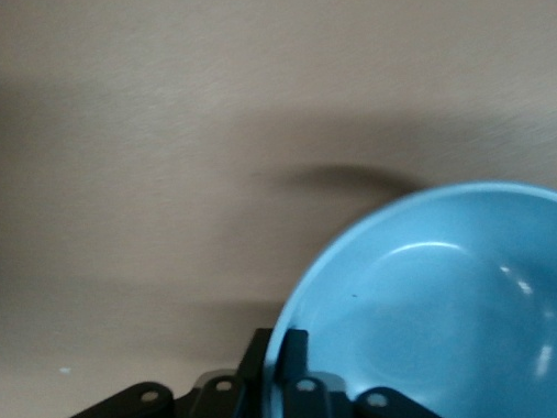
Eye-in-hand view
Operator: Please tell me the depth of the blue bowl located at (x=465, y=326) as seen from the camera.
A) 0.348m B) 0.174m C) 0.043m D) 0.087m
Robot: B) 0.174m
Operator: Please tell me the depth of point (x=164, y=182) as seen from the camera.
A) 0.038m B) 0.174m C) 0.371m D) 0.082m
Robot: B) 0.174m
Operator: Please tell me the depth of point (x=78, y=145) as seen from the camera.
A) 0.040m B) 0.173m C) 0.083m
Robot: B) 0.173m
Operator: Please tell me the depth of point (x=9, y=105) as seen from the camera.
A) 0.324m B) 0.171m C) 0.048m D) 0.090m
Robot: B) 0.171m
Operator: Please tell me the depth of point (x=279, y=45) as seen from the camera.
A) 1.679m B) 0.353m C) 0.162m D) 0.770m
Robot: C) 0.162m
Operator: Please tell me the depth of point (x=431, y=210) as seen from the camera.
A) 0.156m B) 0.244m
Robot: A) 0.156m
